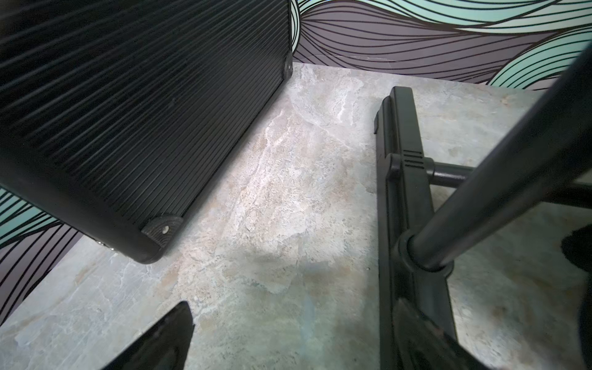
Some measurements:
1. Checking: how far is point <103, 158> from my camera right now in centimeters?
10.8 cm
2. Guess how far point <486, 103> is from the lens. (in centimeters)
28.2 cm
3. Where along the depth axis is point <494, 159>, counting from the camera in centimeters?
7.2 cm
4. Can you tell if point <141, 60> is more than 30 cm away from the camera? Yes or no?
no
5. I'd like the distance from the camera to point <304, 133>. (in centimeters)
26.4 cm
6. What is the Euclidean distance between point <103, 158> and point <304, 133> in centimeters?
20.0 cm
7. camera to point <288, 179> distance pls
(in centimeters)
22.3 cm
